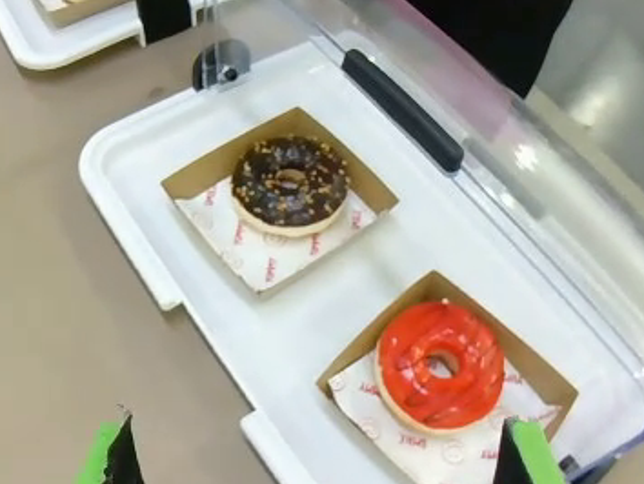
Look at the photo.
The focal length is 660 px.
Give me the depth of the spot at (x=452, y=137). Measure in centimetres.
Looks like 33.7 centimetres.
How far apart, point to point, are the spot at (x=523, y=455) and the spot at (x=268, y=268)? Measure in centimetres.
That's roughly 39.0 centimetres.
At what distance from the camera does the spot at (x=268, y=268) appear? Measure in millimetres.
Looks like 501 millimetres.
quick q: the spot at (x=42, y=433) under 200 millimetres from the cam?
no
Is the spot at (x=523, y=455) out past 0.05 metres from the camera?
yes
